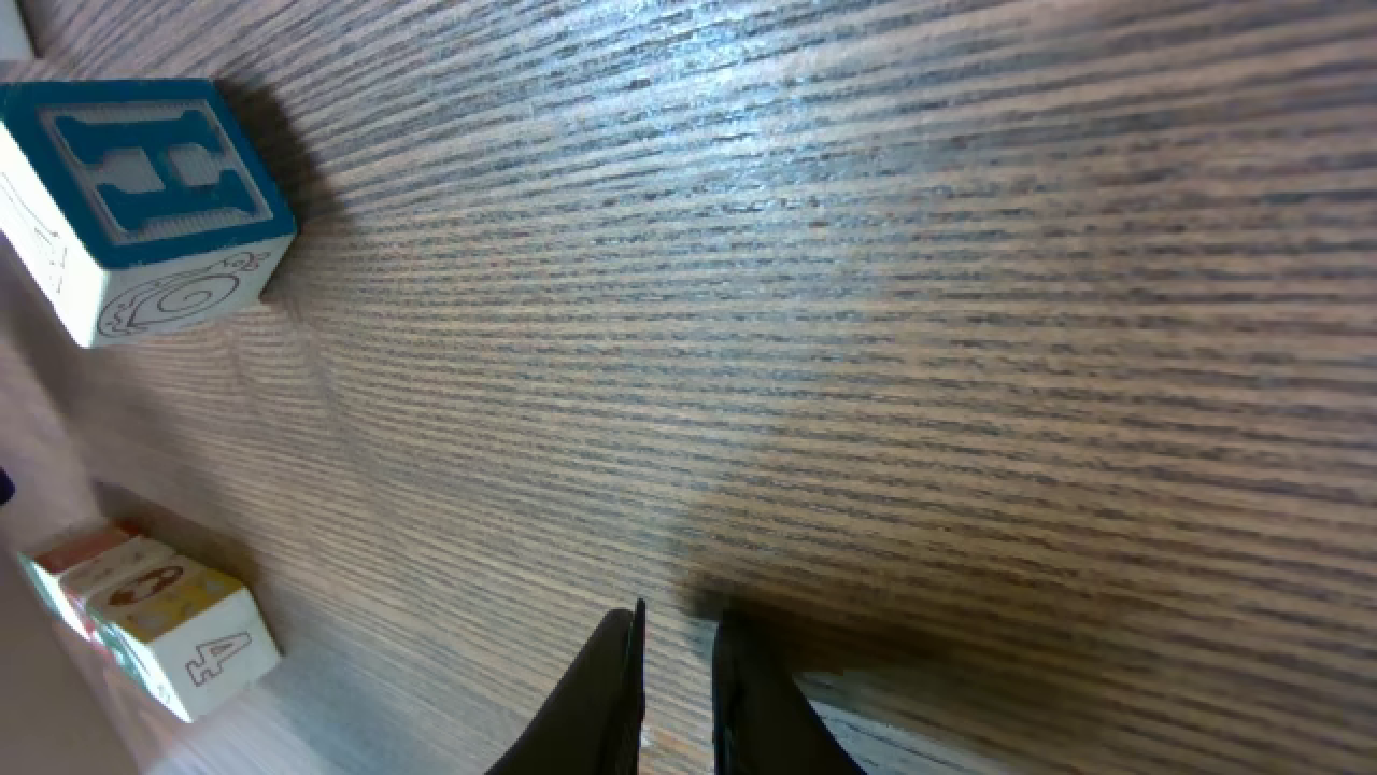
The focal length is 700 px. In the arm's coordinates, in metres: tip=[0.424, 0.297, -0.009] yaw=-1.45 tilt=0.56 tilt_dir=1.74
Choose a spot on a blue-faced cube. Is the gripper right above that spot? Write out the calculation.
Blue-faced cube: pixel (145, 216)
Spot straight below the gripper: (701, 616)
Offset right in the image: about -0.086 m
Offset up in the image: about 0.050 m
Image right, in the arm's axes = (cos(yaw), sin(yaw)) = (cos(-1.45), sin(-1.45)) = (0.121, -0.993)
Image up, in the arm's axes = (-sin(yaw), cos(yaw)) = (0.993, 0.121)
Move = offset right * image right + offset up * image up = -0.086 * (0.121, -0.993) + 0.050 * (0.993, 0.121) = (0.039, 0.091) m
Goal = tip + move = (0.424, 0.297) + (0.039, 0.091) = (0.463, 0.388) m
Length of the move = sqrt(0.039^2 + 0.091^2) = 0.099 m
Lined up (within 0.02 m)? 0.099 >= 0.02, so no
